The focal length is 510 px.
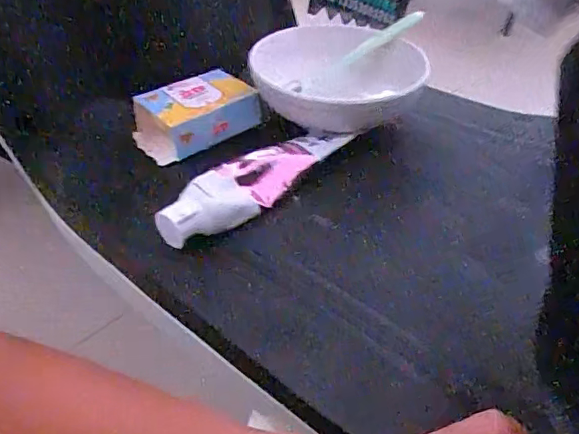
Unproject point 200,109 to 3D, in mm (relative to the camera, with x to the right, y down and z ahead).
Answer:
(-80, -98, 468)

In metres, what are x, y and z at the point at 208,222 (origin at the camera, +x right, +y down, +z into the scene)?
(-0.061, 0.004, 0.391)

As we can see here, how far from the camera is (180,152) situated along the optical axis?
49.6 centimetres

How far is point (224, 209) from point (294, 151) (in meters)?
0.090

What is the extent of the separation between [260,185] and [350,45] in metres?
0.212

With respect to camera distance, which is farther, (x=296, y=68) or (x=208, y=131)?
(x=296, y=68)

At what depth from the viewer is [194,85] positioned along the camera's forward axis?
50.6cm

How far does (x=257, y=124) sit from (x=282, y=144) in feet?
0.153

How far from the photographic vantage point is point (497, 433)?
0.247m

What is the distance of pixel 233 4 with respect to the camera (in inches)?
17.58

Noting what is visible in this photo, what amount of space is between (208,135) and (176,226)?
13.6 cm

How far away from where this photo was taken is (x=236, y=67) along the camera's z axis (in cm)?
51.9

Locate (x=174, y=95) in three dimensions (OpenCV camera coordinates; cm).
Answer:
(-10.9, -11.5, 49.3)

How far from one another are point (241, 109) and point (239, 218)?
0.382ft

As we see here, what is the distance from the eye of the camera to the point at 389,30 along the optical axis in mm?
537

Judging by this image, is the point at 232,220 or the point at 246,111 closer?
the point at 232,220

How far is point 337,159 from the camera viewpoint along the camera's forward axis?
0.445 meters

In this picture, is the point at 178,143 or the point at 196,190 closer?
the point at 196,190

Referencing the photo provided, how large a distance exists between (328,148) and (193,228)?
0.485ft

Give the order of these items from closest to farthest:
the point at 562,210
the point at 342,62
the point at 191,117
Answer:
the point at 562,210 < the point at 191,117 < the point at 342,62

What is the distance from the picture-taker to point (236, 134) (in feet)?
1.600

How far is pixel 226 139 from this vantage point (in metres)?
0.490

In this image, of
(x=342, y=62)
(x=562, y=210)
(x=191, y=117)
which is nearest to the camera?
(x=562, y=210)
